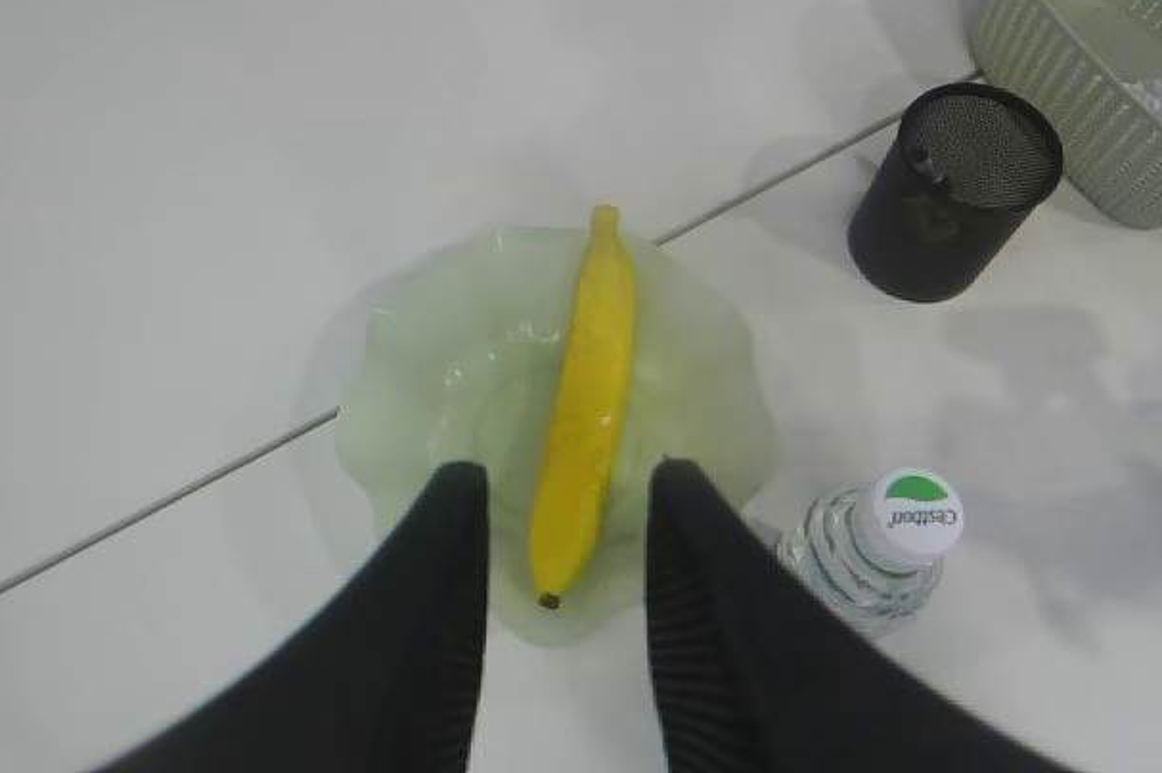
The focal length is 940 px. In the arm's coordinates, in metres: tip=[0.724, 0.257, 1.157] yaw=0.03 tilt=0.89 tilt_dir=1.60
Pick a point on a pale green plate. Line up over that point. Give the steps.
Pale green plate: pixel (458, 381)
Where the gripper would land: (559, 749)
Offset right in the picture: about -0.058 m
Offset up in the picture: about 0.183 m
Picture right, in the arm's axes = (cos(yaw), sin(yaw)) = (cos(0.03), sin(0.03)) = (1.000, 0.030)
Picture up, in the arm's axes = (-sin(yaw), cos(yaw)) = (-0.030, 1.000)
Move = offset right * picture right + offset up * picture up = -0.058 * (1.000, 0.030) + 0.183 * (-0.030, 1.000) = (-0.063, 0.181) m
Target = tip + move = (0.724, 0.257) + (-0.063, 0.181) = (0.661, 0.438) m
Distance to move = sqrt((-0.063)^2 + 0.181^2) = 0.192 m
Lined up to begin with (within 0.02 m)? 0.192 >= 0.02, so no
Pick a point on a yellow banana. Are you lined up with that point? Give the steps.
Yellow banana: pixel (590, 408)
Where the gripper would land: (559, 749)
Offset right in the picture: about 0.017 m
Offset up in the picture: about 0.157 m
Picture right, in the arm's axes = (cos(yaw), sin(yaw)) = (cos(0.03), sin(0.03)) = (1.000, 0.030)
Picture up, in the arm's axes = (-sin(yaw), cos(yaw)) = (-0.030, 1.000)
Move = offset right * picture right + offset up * picture up = 0.017 * (1.000, 0.030) + 0.157 * (-0.030, 1.000) = (0.012, 0.158) m
Target = tip + move = (0.724, 0.257) + (0.012, 0.158) = (0.736, 0.415) m
Distance to move = sqrt(0.012^2 + 0.158^2) = 0.158 m
Lined up (within 0.02 m)? 0.158 >= 0.02, so no
